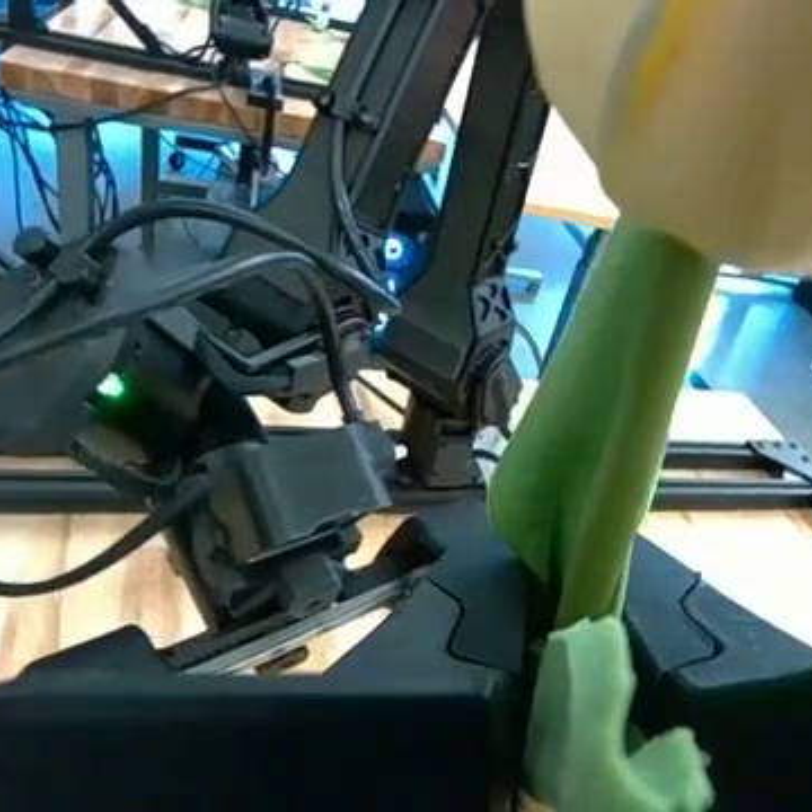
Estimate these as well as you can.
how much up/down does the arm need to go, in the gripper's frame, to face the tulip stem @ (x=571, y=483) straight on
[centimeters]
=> up by 2.0 cm
